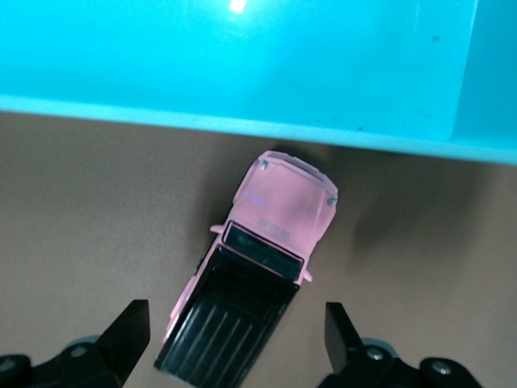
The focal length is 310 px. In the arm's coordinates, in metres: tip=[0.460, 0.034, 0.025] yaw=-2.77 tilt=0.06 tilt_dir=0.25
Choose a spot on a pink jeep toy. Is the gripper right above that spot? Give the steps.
Pink jeep toy: at (230, 306)
Spot straight below the gripper: (239, 309)
Gap right in the image ~ -0.002 m
Gap up in the image ~ 0.008 m
Image right, in the arm's axes = (cos(yaw), sin(yaw)) = (cos(-2.77), sin(-2.77)) = (-0.932, -0.363)
Image up, in the arm's axes = (-sin(yaw), cos(yaw)) = (0.363, -0.932)
Move = gap right * image right + gap up * image up = -0.002 * (-0.932, -0.363) + 0.008 * (0.363, -0.932) = (0.005, -0.007) m
Target = tip + move = (0.460, 0.034) + (0.005, -0.007) = (0.465, 0.027) m
Distance to move = sqrt(0.005**2 + (-0.007)**2) = 0.009 m
Lined up (within 0.02 m)? 0.009 < 0.02, so yes
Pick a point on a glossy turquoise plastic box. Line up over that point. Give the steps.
Glossy turquoise plastic box: at (405, 76)
Spot straight below the gripper: (239, 309)
Gap right in the image ~ 0.092 m
Gap up in the image ~ 0.123 m
Image right, in the arm's axes = (cos(yaw), sin(yaw)) = (cos(-2.77), sin(-2.77)) = (-0.932, -0.363)
Image up, in the arm's axes = (-sin(yaw), cos(yaw)) = (0.363, -0.932)
Move = gap right * image right + gap up * image up = 0.092 * (-0.932, -0.363) + 0.123 * (0.363, -0.932) = (-0.041, -0.148) m
Target = tip + move = (0.460, 0.034) + (-0.041, -0.148) = (0.419, -0.114) m
Distance to move = sqrt((-0.041)**2 + (-0.148)**2) = 0.154 m
Lined up already (within 0.02 m)? 0.154 >= 0.02, so no
